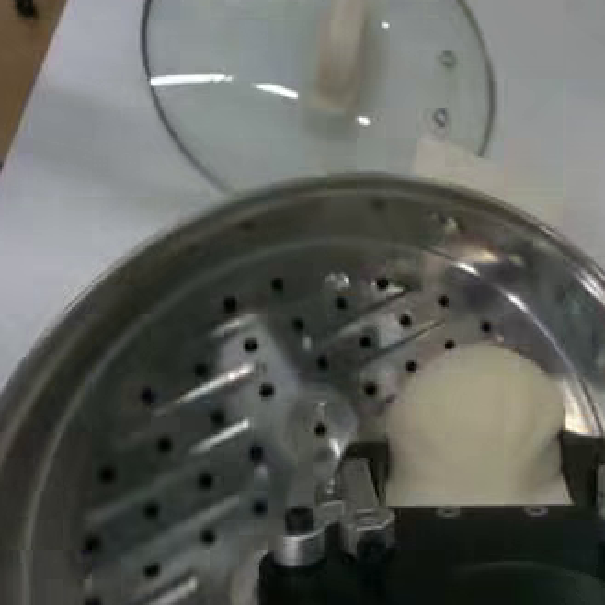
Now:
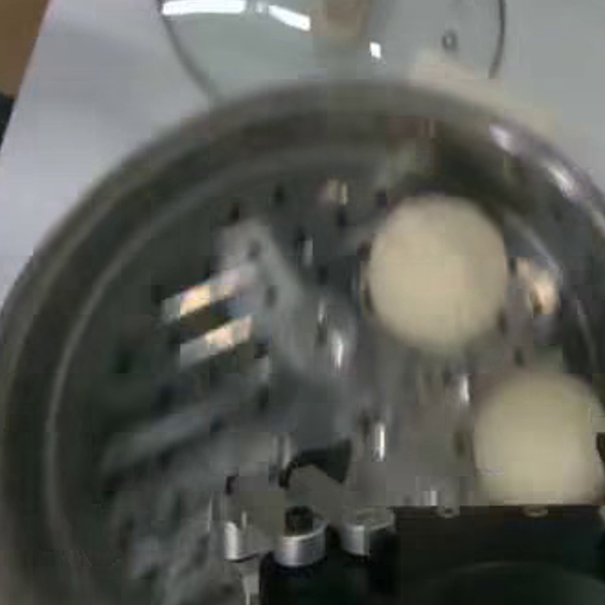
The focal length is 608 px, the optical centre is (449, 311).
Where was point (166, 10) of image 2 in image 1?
[155, 80]
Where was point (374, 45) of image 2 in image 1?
[362, 118]
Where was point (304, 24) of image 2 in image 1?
[295, 100]
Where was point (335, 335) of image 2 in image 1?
[334, 428]
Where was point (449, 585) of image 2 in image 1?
on the gripper
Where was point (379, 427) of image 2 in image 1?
hidden
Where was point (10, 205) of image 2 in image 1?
out of view
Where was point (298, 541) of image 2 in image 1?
on the gripper
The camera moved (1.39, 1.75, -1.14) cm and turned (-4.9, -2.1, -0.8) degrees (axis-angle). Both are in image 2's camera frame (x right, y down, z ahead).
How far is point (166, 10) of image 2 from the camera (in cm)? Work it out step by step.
Match in image 1: (155, 80)
Lens distortion: small
Without the rotation = (155, 80) rotated by (4.9, 2.1, 0.8) degrees = (175, 19)
Shift in x = 175 - 166 = 9 px, too small to triangulate
Estimated depth ~ 45.2 cm
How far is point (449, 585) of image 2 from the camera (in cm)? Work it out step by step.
Match in image 1: it moves with the camera, so can't triangulate
Estimated depth ~ 13.6 cm
